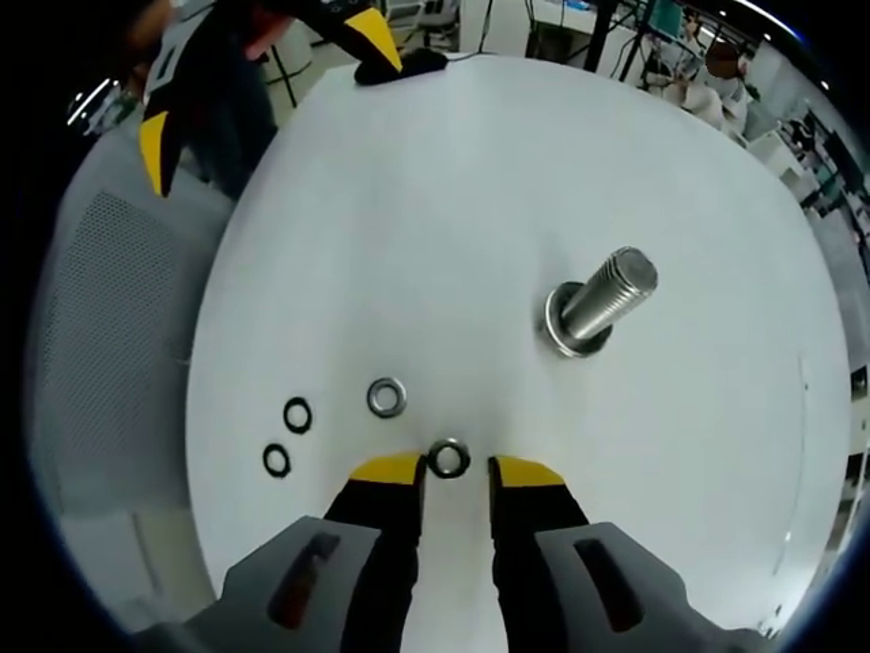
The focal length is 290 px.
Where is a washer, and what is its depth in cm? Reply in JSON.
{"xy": [385, 384], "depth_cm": 13.3}
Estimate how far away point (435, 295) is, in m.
0.147
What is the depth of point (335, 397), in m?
0.131
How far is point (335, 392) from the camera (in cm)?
13.2
